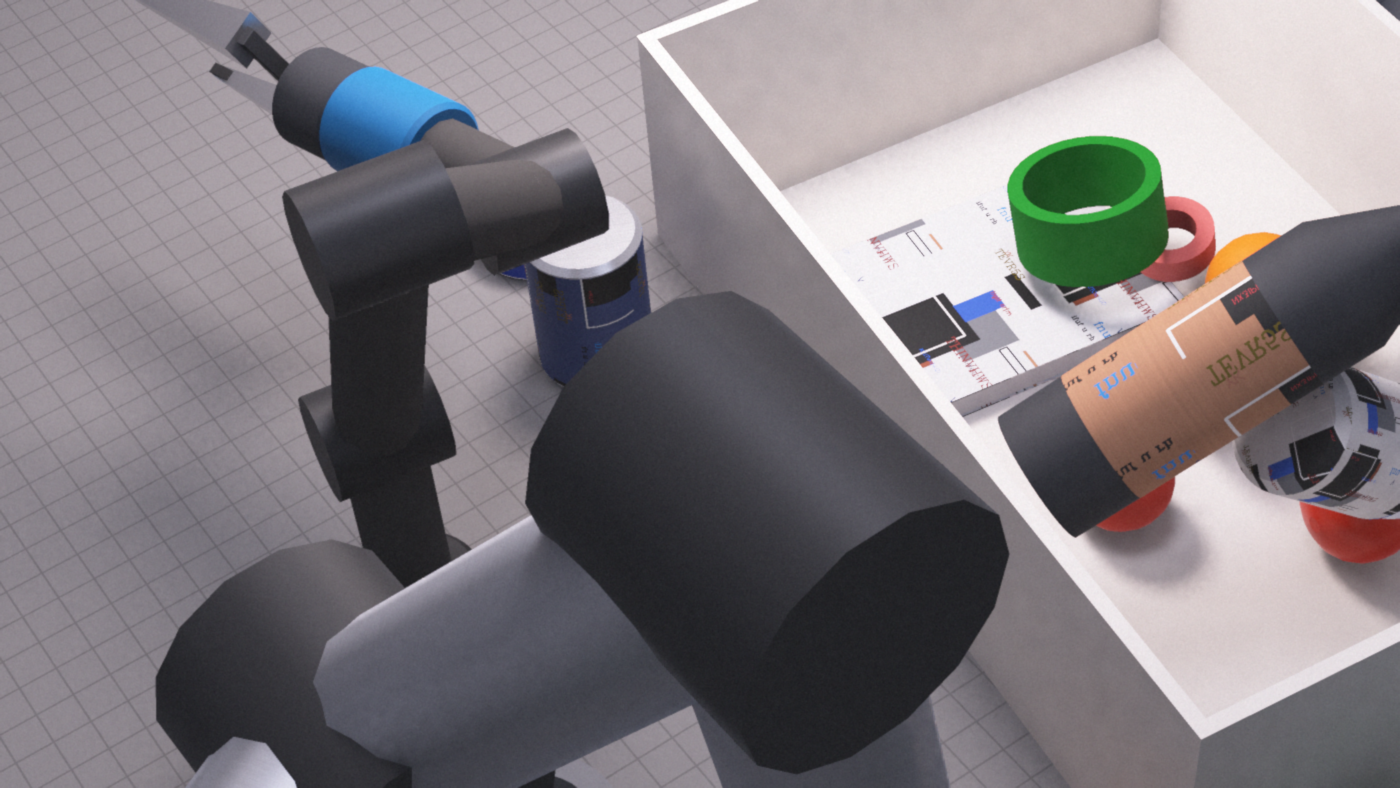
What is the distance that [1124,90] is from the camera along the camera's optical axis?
174.8 centimetres

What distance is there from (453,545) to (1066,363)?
15.67 inches

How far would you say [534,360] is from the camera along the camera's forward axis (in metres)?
1.615

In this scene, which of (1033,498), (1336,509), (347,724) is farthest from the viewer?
(1033,498)

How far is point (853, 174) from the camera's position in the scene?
5.606 feet

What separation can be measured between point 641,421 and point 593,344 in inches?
29.87

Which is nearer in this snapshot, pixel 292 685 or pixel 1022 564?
pixel 292 685

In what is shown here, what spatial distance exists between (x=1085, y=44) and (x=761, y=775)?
3.204 ft

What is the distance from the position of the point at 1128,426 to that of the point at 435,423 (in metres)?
0.361

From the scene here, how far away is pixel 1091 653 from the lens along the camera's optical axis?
1.273 metres

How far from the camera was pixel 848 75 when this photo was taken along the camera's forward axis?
1.659 metres

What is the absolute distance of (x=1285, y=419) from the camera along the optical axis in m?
1.332

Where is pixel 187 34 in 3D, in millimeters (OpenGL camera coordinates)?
(-377, 264, -1859)

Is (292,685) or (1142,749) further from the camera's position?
(1142,749)

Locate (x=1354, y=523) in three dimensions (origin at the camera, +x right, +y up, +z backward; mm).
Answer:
(367, -73, -1417)

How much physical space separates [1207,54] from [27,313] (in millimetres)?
813

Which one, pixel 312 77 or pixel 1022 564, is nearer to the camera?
pixel 1022 564

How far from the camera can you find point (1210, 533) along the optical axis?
148.3cm

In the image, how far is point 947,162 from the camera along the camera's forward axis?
1.711m

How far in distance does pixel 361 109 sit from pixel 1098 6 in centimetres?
57.4

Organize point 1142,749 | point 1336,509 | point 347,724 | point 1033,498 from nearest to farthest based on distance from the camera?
point 347,724
point 1142,749
point 1336,509
point 1033,498

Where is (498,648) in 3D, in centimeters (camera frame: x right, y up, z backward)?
(-6.8, -8.6, -85.7)

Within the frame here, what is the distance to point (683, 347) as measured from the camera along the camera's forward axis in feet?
2.661
